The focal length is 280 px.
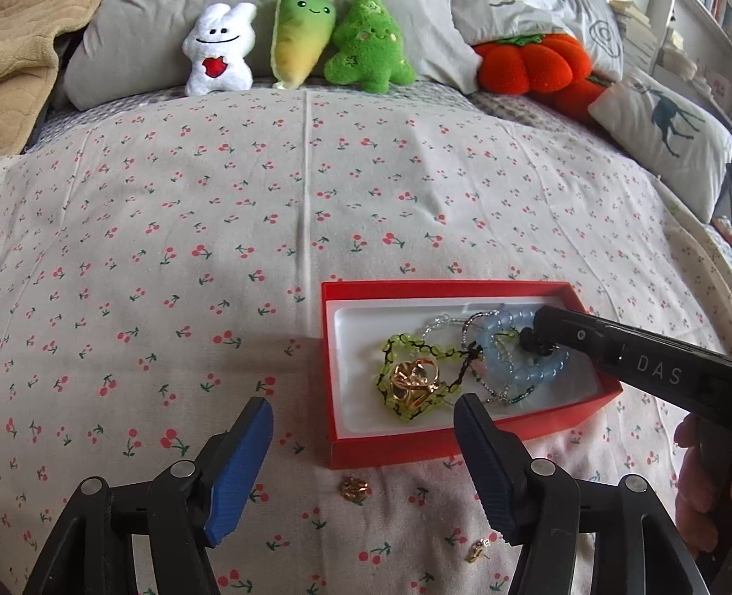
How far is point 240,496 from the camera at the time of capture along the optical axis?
3.00 inches

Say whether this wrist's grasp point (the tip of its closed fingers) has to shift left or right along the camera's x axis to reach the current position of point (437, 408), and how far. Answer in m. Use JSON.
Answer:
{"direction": "right", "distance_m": 0.037}

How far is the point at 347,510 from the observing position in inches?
6.44

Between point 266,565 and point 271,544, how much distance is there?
0.50 inches

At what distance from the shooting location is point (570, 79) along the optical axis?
54.2 cm

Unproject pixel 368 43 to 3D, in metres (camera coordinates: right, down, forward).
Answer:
(0.003, -0.441, 0.437)

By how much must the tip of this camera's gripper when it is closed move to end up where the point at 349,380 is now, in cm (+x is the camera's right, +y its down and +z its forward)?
(-0.9, 0.4, 4.6)

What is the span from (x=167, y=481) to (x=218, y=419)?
0.122 meters

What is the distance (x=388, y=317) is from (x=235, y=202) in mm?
195

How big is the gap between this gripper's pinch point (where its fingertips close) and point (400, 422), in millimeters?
45

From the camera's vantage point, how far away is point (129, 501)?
5.6cm

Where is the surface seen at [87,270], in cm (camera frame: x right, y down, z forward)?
(-25.2, -3.4, 22.6)

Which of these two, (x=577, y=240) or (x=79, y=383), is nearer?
(x=79, y=383)

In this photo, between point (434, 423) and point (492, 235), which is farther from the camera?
point (492, 235)

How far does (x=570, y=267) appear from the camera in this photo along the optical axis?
0.307m

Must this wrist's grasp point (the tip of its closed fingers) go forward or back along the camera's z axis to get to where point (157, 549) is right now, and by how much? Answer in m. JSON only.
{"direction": "back", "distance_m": 0.087}

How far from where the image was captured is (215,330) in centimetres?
21.3

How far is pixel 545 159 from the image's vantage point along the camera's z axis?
41.7cm

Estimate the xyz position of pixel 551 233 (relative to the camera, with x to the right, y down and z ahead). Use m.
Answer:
(0.216, -0.087, 0.347)

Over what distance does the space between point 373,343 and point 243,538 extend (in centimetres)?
13.4

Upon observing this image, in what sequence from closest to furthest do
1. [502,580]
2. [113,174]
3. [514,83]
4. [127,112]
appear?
[502,580] < [113,174] < [127,112] < [514,83]

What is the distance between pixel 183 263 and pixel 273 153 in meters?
0.164

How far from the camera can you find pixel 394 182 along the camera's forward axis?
1.095 feet

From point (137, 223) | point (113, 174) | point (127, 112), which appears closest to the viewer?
point (137, 223)

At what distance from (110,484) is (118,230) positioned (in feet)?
0.752

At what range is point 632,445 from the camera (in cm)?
19.4

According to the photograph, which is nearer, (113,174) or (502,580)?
(502,580)
